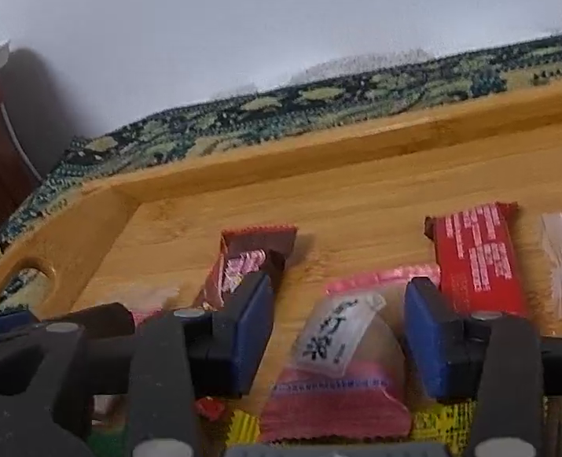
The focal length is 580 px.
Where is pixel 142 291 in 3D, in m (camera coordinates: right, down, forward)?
(-0.065, 0.031, 0.272)

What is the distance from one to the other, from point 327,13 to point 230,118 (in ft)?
0.423

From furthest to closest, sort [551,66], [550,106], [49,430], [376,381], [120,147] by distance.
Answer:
[120,147], [551,66], [550,106], [376,381], [49,430]

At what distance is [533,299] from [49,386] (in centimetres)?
15.0

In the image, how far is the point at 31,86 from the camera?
0.613 metres

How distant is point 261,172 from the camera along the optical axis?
31.5cm

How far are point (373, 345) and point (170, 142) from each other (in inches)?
12.99

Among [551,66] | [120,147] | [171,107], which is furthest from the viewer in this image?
[171,107]

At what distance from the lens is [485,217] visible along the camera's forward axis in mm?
200

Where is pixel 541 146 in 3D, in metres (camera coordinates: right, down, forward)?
(0.118, -0.035, 0.246)

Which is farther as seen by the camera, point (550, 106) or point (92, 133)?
point (92, 133)

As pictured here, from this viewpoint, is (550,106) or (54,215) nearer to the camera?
(550,106)

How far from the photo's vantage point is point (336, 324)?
0.573ft

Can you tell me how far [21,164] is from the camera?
22.21 inches

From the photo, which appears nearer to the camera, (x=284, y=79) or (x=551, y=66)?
(x=551, y=66)

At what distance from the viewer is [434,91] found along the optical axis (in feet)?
1.196

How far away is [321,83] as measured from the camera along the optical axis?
1.498ft

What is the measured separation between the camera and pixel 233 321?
0.350 ft

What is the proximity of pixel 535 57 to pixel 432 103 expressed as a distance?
89mm

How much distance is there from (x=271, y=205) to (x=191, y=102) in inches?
12.14

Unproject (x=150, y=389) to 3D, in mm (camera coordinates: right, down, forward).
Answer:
(-18, 22, 76)

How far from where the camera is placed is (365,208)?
26.3 centimetres

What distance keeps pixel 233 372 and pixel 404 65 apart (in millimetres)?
398
